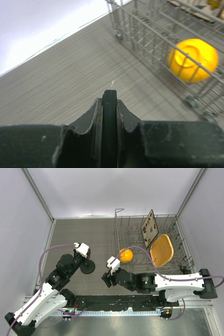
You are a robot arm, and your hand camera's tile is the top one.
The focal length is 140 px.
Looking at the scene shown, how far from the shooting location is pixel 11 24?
1.666 ft

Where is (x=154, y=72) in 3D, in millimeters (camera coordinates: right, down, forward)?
(132, -38, 431)

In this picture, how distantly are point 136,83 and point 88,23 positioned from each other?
0.395 meters

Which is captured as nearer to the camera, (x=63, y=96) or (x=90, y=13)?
(x=63, y=96)

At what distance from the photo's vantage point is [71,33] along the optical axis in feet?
2.040

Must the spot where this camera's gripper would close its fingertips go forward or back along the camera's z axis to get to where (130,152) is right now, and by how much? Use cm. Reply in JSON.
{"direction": "back", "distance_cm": 9.4}

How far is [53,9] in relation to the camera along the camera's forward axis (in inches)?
21.32

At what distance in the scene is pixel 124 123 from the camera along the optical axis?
0.261ft

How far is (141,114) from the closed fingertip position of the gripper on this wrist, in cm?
25.2

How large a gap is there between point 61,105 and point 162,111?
1.024 feet

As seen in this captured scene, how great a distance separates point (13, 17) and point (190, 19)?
2.068 feet

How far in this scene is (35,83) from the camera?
0.520m

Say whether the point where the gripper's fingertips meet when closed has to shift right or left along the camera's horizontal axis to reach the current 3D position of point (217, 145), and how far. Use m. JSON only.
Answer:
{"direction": "right", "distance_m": 0.028}

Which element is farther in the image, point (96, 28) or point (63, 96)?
point (96, 28)

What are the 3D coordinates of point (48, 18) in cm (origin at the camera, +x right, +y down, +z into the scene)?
(-26.1, -27.1, 55.3)

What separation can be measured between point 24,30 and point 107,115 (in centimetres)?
59.7

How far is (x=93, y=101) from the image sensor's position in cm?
43.0

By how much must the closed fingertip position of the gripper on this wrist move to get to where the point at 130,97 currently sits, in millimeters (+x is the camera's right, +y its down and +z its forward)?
(58, 21, 259)

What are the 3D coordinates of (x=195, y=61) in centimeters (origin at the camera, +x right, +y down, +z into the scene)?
(15.0, -4.3, 24.5)

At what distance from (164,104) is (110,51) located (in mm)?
271

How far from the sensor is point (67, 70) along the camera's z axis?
0.516 metres

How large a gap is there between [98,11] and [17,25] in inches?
13.59

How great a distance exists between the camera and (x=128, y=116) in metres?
0.094

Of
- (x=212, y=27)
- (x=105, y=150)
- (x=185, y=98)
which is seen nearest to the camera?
(x=105, y=150)

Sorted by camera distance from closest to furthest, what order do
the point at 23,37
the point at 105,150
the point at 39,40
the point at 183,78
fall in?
the point at 105,150
the point at 183,78
the point at 23,37
the point at 39,40

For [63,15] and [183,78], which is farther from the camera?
[63,15]

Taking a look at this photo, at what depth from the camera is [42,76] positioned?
1.741 feet
